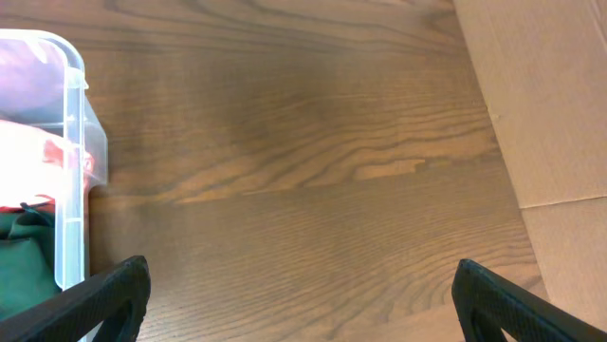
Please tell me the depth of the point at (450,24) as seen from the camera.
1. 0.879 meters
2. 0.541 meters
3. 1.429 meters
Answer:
2.
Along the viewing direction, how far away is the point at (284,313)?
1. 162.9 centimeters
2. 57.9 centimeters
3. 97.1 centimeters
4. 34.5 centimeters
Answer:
4.
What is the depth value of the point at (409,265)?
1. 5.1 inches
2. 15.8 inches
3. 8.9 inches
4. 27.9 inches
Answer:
2.
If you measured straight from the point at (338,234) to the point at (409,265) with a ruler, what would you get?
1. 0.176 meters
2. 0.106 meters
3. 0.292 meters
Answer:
2.
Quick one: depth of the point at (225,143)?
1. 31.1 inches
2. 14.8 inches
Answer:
2.
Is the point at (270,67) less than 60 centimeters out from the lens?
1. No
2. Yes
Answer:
2.
